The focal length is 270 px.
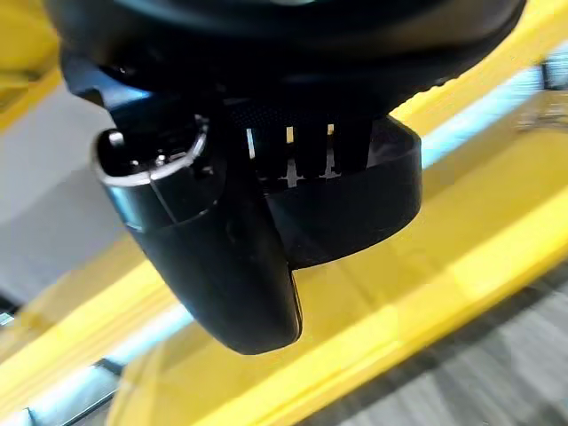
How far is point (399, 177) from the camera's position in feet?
0.28

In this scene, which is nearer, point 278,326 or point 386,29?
point 386,29

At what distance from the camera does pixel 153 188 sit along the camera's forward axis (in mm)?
51

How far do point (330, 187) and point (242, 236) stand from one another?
3.6 centimetres

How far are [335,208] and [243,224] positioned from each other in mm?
36

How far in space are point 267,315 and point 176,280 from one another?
0.086ft

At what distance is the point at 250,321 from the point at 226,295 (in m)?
0.01

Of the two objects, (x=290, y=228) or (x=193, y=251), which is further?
(x=290, y=228)

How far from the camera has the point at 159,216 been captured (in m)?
0.05

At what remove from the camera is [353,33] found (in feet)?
0.15

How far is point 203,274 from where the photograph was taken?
6.3cm

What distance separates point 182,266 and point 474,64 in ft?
0.26

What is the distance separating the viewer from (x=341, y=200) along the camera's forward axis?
0.278 ft

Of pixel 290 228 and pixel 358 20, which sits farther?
pixel 290 228

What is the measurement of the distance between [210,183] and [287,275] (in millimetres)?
36

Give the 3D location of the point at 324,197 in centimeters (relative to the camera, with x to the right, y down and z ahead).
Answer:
(1.3, -0.7, 8.4)

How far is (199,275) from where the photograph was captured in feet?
0.21

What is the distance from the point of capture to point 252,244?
63 mm

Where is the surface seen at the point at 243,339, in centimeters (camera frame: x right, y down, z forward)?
(-1.1, 3.4, 7.7)

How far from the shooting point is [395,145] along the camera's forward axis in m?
0.09

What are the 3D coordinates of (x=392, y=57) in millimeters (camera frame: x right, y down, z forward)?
(21, -32, 52)
